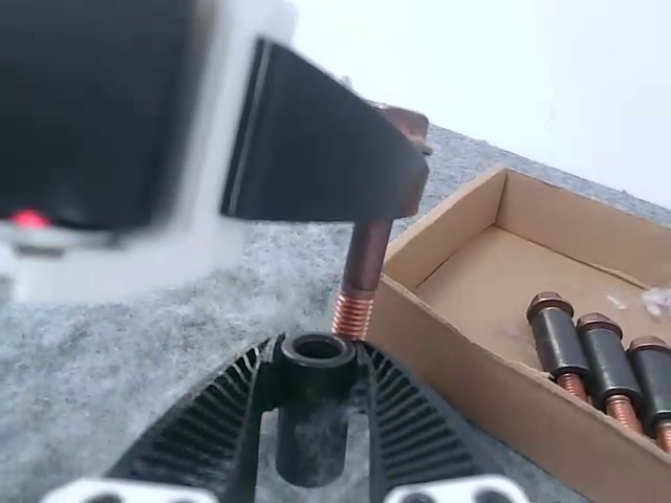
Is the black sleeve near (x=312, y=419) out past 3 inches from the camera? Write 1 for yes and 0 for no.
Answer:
1
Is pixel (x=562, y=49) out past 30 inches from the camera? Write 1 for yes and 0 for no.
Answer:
0
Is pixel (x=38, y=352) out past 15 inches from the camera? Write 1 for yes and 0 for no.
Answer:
0
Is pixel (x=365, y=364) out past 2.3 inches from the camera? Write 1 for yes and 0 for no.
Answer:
1
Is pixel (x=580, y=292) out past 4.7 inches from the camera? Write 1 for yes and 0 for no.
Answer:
1
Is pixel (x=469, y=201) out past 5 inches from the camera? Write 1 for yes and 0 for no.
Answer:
1
